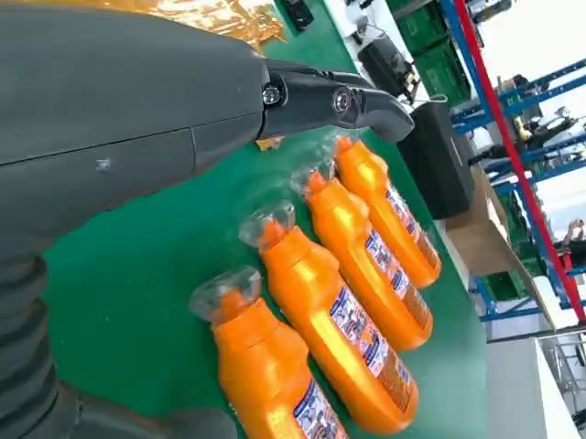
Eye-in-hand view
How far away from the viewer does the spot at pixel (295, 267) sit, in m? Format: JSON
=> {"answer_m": 0.376}
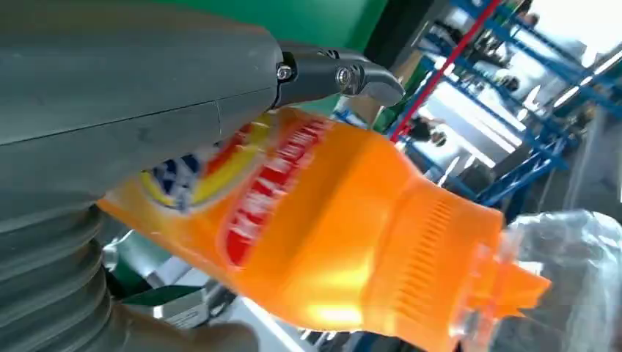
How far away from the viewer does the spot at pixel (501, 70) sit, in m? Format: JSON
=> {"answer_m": 2.656}
